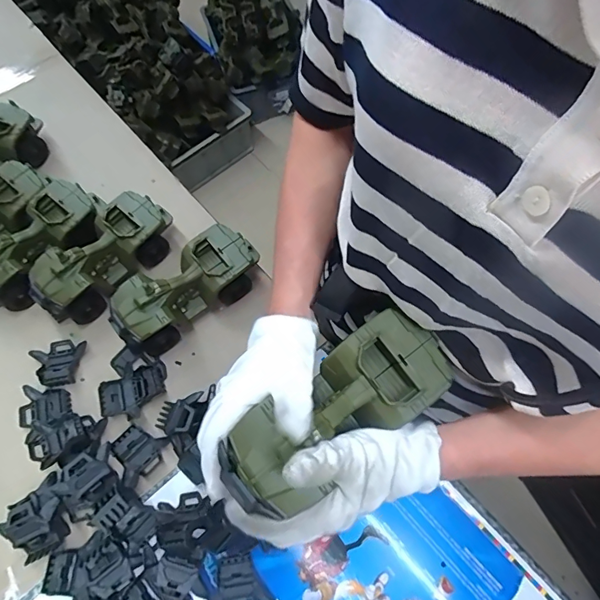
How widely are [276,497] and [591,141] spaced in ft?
0.906

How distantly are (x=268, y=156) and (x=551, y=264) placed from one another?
154.1cm

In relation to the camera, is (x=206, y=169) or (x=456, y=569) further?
(x=206, y=169)

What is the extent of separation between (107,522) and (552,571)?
3.715 feet

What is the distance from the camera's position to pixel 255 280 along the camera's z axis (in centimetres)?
57.7

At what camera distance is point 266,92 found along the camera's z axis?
1.468m

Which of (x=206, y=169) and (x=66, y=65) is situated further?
(x=206, y=169)

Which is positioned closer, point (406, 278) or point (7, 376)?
point (406, 278)

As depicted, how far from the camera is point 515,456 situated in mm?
312

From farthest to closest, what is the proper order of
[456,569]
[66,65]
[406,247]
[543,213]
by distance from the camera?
[66,65], [456,569], [406,247], [543,213]

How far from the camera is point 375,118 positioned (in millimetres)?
223

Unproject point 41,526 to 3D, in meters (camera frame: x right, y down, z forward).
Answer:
(-0.264, 0.232, 0.431)

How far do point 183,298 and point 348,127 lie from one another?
0.286m

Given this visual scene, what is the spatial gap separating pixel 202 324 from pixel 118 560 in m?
0.272

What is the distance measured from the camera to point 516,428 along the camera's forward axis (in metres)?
0.314

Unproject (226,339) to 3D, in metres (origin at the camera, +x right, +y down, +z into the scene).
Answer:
(-0.097, 0.052, 0.556)

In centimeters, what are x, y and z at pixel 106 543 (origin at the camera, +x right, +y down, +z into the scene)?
(-19.7, 24.7, 42.8)

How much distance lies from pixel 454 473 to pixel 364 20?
312 mm

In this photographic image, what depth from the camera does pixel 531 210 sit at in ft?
0.610

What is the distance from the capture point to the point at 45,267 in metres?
0.512

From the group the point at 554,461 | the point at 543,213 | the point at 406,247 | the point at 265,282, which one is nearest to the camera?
the point at 543,213

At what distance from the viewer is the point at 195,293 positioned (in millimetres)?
540

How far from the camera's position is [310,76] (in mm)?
344
